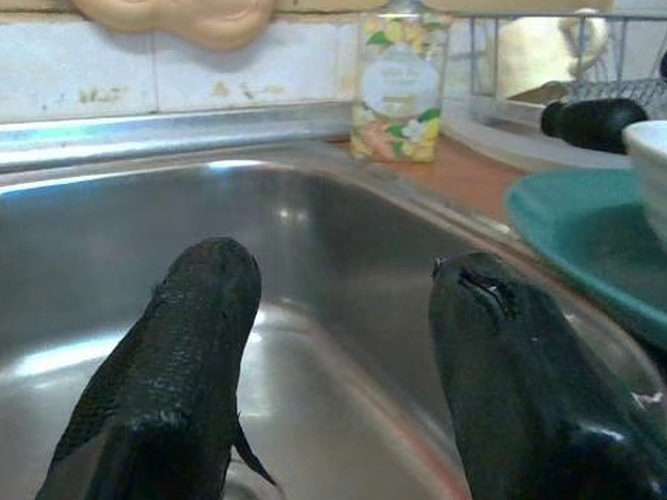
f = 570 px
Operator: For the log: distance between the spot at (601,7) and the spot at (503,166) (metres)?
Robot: 0.370 metres
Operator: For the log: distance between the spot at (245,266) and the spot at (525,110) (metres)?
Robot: 0.461 metres
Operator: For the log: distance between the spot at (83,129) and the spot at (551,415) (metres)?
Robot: 0.468 metres
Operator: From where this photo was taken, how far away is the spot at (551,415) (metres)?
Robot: 0.062 metres
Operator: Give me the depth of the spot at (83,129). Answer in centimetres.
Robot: 45.2 centimetres
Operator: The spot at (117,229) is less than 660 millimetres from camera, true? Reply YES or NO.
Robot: YES
